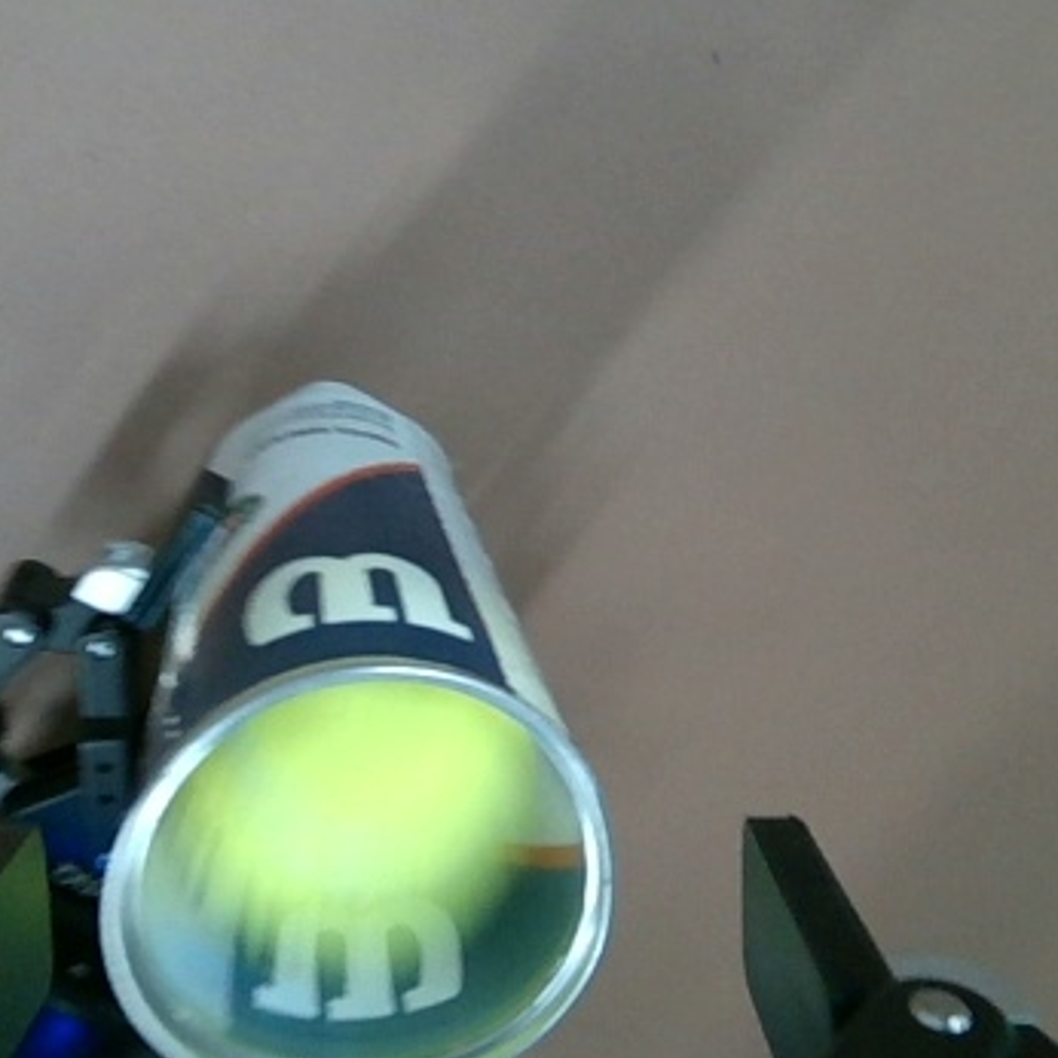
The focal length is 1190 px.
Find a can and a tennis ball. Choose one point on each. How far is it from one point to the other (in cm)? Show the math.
Can: at (307, 989), depth ≈ 18.3 cm
Tennis ball: at (362, 796), depth ≈ 18.7 cm
Gap in the image plane ≈ 3.0 cm
Depth gap = 18.7 − 18.3 = 0.4 cm
Straight-line distance = √(gap in the image plane² + depth gap²) = √(3.0² + 0.4²) = 3.0 cm
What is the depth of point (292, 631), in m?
0.19
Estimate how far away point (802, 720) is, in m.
0.44
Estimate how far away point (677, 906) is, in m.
0.46
